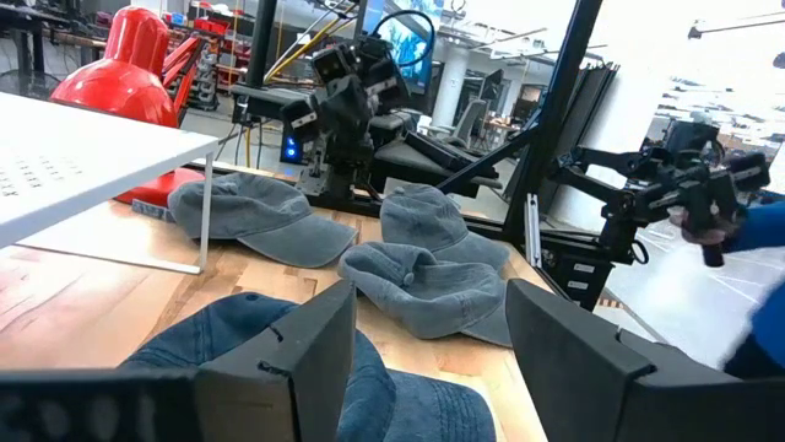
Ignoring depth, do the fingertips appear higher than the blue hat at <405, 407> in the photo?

Yes.

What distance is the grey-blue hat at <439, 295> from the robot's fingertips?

39.9 cm.

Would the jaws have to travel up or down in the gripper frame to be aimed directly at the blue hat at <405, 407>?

Down.

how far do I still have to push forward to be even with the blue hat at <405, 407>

12.1 cm.

